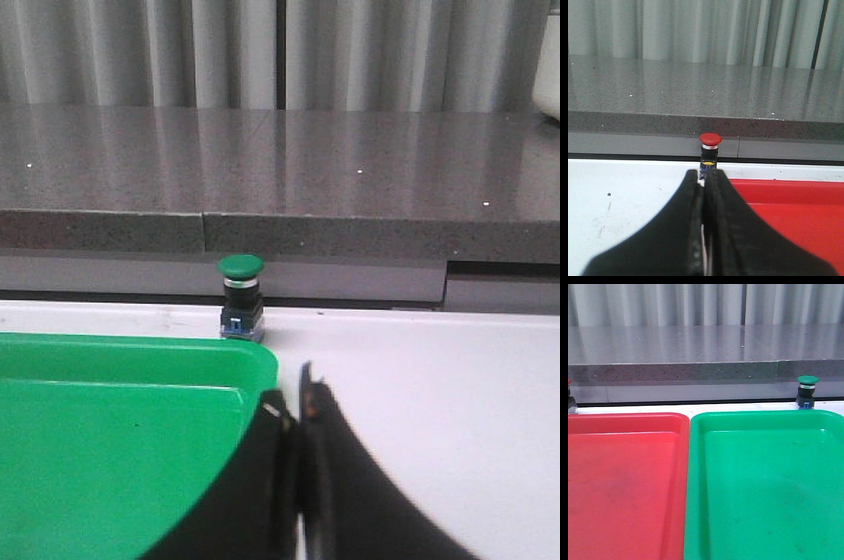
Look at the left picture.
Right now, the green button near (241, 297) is 36.3 cm from the gripper tips.
